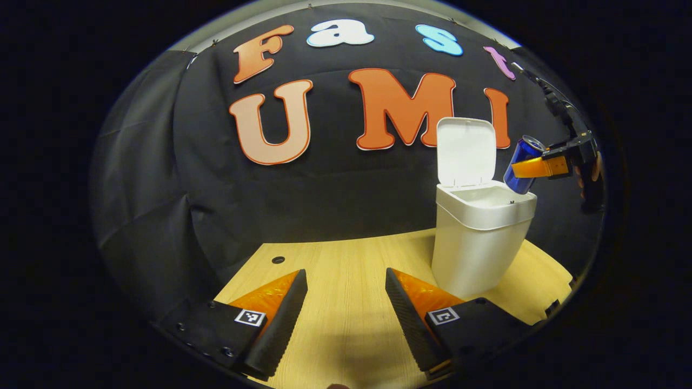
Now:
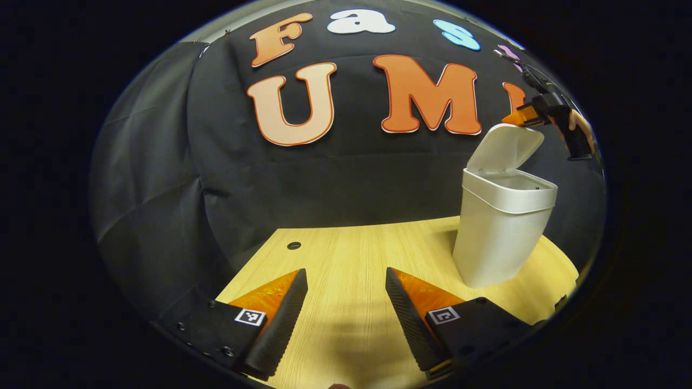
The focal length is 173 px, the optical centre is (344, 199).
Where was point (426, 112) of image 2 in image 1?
[401, 127]
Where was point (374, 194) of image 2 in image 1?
[352, 210]
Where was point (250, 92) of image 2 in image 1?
[231, 110]
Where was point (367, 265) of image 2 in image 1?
[347, 278]
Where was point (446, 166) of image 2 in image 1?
[422, 181]
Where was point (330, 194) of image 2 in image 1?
[309, 211]
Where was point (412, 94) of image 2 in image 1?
[387, 109]
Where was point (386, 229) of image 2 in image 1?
[366, 242]
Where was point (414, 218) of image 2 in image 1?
[394, 231]
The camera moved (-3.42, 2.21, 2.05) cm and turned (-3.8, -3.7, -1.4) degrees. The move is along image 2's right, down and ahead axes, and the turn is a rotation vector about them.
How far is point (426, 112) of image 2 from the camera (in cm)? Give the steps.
In image 1: (401, 127)
Lens distortion: too large to triangulate
Depth ≈ 42.6 cm
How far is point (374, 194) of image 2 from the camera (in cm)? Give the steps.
In image 1: (352, 210)
Lens distortion: small
Without the rotation = (352, 210) rotated by (3.8, 3.7, 1.4) degrees = (363, 199)
Shift in x = 363 - 374 = -11 px
Pixels from centre = 363 - 344 = 19 px
Depth = (focal length * move right - pixels from centre * move ahead) / shift = (173 * (-3.42) - 19 * 2.05) / (-11) = (-591.66 - 38.95) / (-11) = -630.61 / (-11) = 57.3 cm
